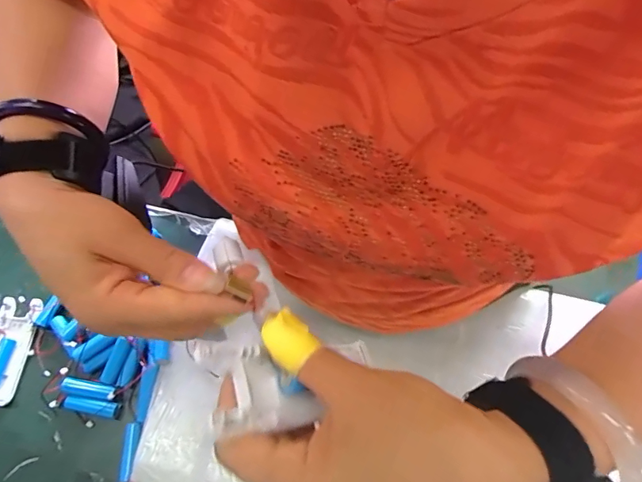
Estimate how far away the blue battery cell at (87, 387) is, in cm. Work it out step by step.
Endpoints: (60, 385), (115, 395)
Physical size ~ 5.3 cm
Size in the image = sqrt((115 - 60)**2 + (395 - 385)**2) = 56 px
Focal length ~ 450 px
Distance = focal length * physical size / size in the image = 450 * 5.3 / 56 = 42.6 cm
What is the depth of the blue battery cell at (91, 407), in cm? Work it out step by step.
Endpoints: (62, 403), (120, 411)
Physical size ~ 5.5 cm
Size in the image = sqrt((120 - 62)**2 + (411 - 403)**2) = 59 px
Distance = focal length * physical size / size in the image = 450 * 5.5 / 59 = 41.9 cm
